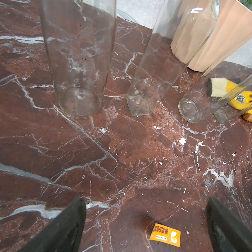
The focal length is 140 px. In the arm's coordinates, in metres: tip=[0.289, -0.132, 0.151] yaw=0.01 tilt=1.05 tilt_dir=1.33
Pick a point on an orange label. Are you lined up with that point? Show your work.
Orange label: pixel (165, 235)
Spot straight below the gripper: (106, 210)
Offset right in the image ≈ 0.095 m
Offset up in the image ≈ -0.032 m
Image right, in the arm's axes = (cos(yaw), sin(yaw)) = (cos(0.01), sin(0.01)) = (1.000, 0.010)
Image up, in the arm's axes = (-sin(yaw), cos(yaw)) = (-0.010, 1.000)
Move = offset right × image right + offset up × image up = 0.095 × (1.000, 0.010) + (-0.032) × (-0.010, 1.000) = (0.095, -0.031) m
Target = tip + move = (0.289, -0.132) + (0.095, -0.031) = (0.384, -0.163) m
Length of the move = √(0.095² + (-0.031)²) = 0.100 m
Lined up (within 0.02 m)? 0.100 ≥ 0.02, so no
